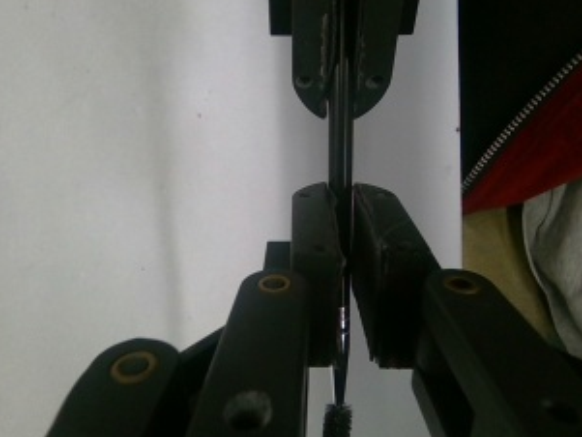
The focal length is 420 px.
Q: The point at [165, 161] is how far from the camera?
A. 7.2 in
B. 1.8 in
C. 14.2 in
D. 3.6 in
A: A.
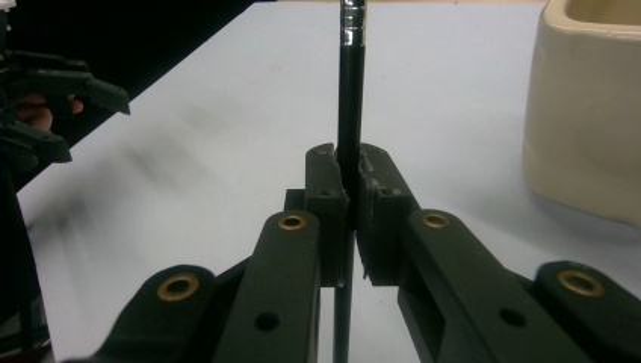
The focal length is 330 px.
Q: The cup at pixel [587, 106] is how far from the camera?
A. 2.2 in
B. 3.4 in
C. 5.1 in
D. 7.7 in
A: C.
